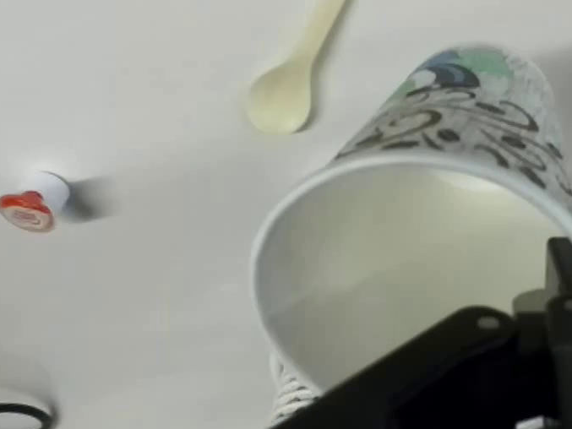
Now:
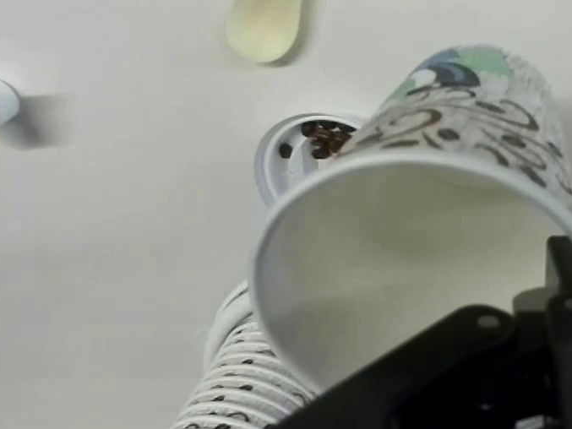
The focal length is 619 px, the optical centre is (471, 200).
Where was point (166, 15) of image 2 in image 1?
[189, 104]
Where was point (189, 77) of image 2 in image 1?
[218, 149]
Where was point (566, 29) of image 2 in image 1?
[545, 74]
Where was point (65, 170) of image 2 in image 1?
[119, 234]
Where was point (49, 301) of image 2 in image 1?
[122, 335]
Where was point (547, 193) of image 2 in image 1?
moved
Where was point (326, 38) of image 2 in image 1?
[335, 105]
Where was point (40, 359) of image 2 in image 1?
[122, 379]
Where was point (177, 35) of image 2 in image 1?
[201, 118]
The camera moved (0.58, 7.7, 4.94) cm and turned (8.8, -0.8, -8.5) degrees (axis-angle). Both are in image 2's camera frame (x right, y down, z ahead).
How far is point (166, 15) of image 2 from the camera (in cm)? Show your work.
Match in image 1: (189, 104)
Lens distortion: small
Without the rotation = (189, 104) rotated by (-8.8, 0.8, 8.5) degrees = (214, 161)
Shift in y = 161 - 15 = 146 px
Pixels from centre = 161 - 200 = -39 px
Depth = (focal length · move down - pixels from centre · move ahead) / shift = (619 · 7.7 - (-39) · 4.94) / 146 = (4766.3 - (-192.66)) / 146 = 4958.96 / 146 = 34.0 cm
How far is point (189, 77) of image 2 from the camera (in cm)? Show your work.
Match in image 1: (218, 149)
Lens distortion: small
Without the rotation = (218, 149) rotated by (-8.8, 0.8, 8.5) degrees = (233, 208)
Shift in y = 208 - 77 = 131 px
Pixels from centre = 208 - 200 = 8 px
Depth = (focal length · move down - pixels from centre · move ahead) / shift = (619 · 7.7 - 8 · 4.94) / 131 = (4766.3 - 39.52) / 131 = 4726.78 / 131 = 36.1 cm
